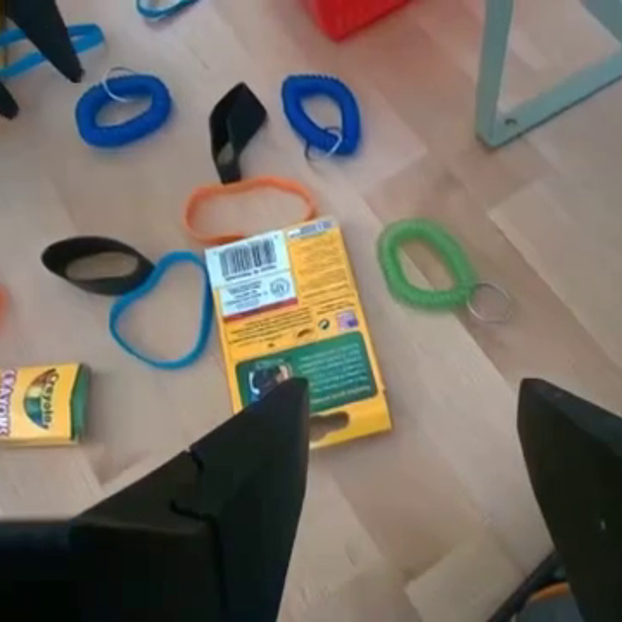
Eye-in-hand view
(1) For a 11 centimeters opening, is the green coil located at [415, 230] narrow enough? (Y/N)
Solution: Y
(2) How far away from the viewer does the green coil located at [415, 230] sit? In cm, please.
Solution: 29.4
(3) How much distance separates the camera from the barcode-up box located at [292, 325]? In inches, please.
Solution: 10.7
